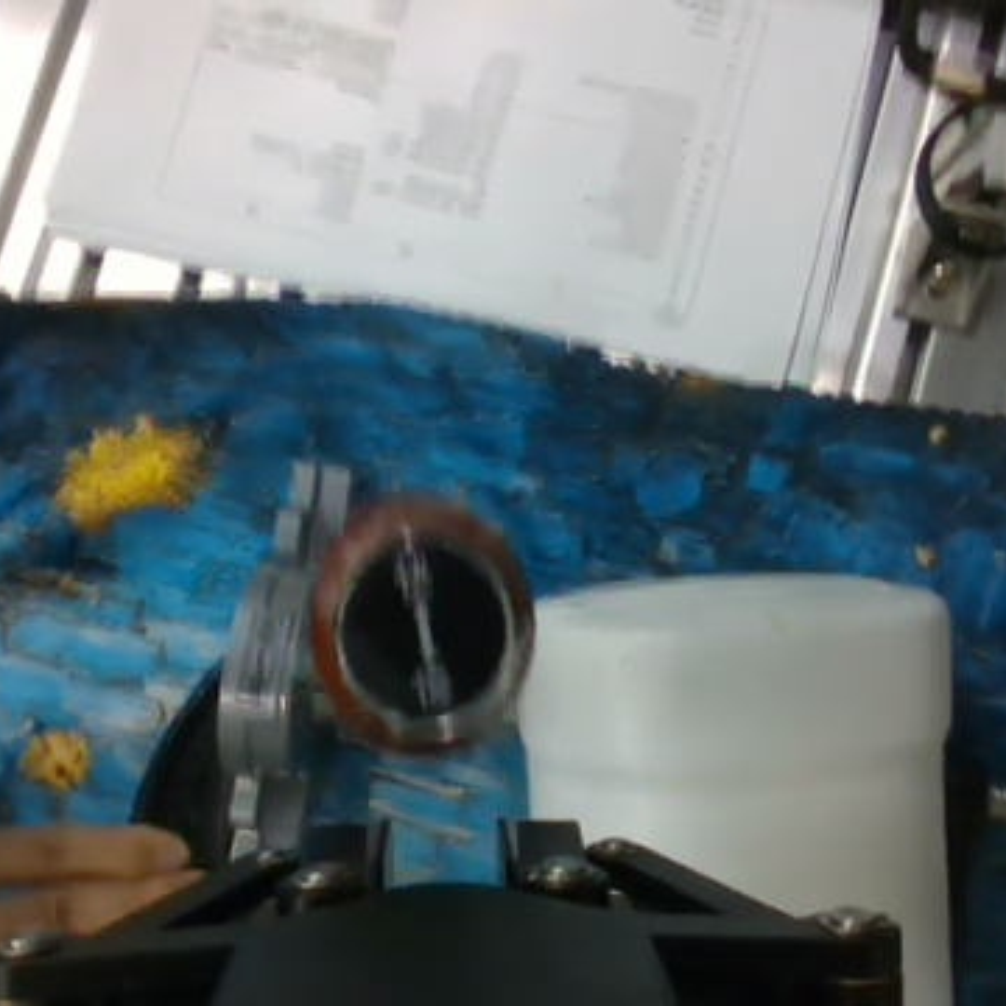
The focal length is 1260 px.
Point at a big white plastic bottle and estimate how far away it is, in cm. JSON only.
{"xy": [733, 700], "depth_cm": 33.7}
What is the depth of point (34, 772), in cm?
46.8
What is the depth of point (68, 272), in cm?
49.7
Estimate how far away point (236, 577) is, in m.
0.480
